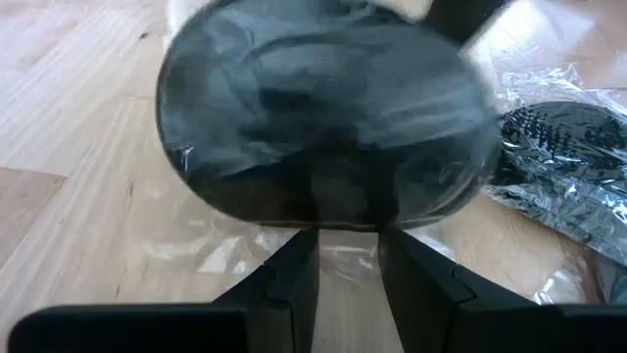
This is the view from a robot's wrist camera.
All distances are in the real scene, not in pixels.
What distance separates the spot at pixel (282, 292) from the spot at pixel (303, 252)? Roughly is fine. ~2 cm
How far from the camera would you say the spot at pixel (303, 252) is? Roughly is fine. ~8 cm
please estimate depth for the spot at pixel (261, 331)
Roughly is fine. ~4 cm
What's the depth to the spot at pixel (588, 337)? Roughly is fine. ~4 cm
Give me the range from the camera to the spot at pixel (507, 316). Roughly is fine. ~4 cm
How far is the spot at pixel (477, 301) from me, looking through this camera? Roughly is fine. ~6 cm
